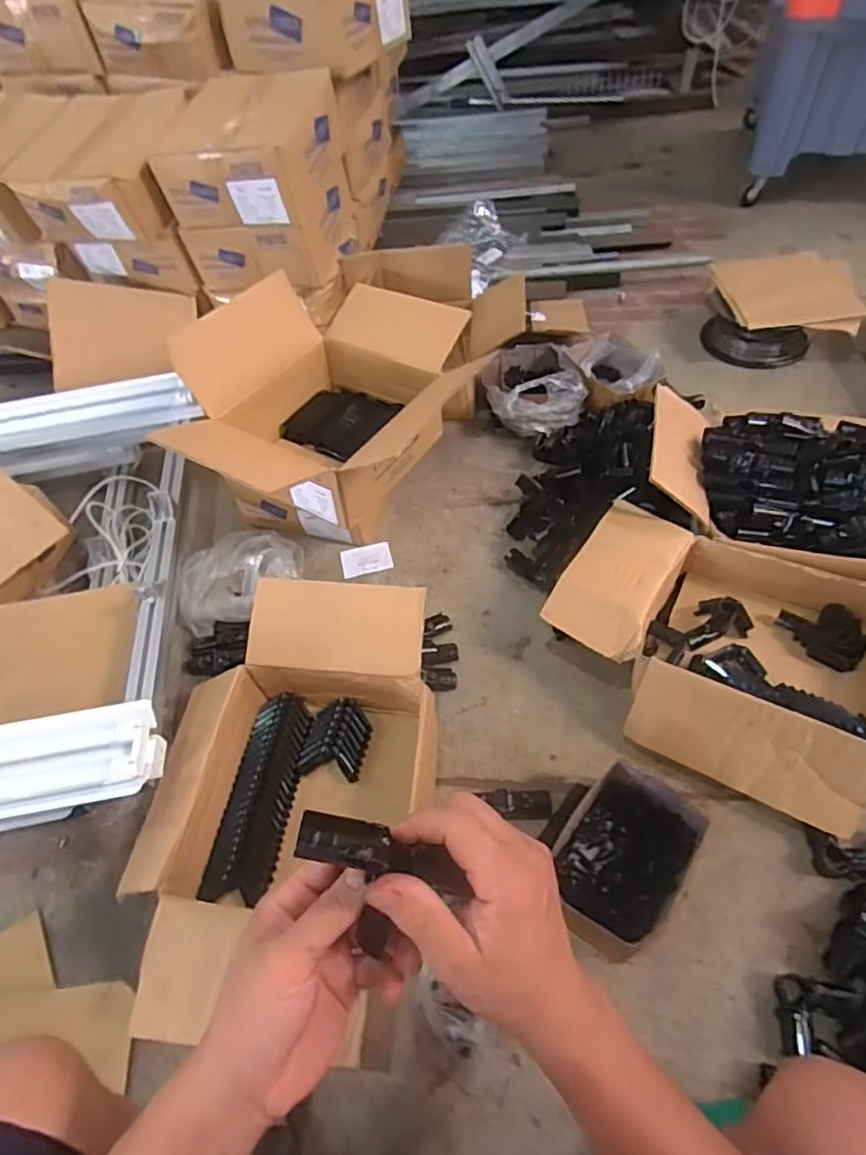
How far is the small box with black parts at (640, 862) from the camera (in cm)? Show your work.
Edge pixels: (669, 785), (578, 935)
Real size ≈ 22.3 cm
Apparent size = √((669 − 578)² + (935 − 785)²) = 175 px
Focal length ≈ 600 px
Depth = focal length × real size / apparent size = 600 × 22.3 / 175 = 76.5 cm
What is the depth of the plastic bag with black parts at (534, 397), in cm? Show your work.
Edge pixels: (483, 391), (587, 391)
Real size ≈ 22.6 cm
Apparent size = 587 − 483 = 104 px
Depth = focal length × real size / apparent size = 600 × 22.6 / 104 = 130.4 cm
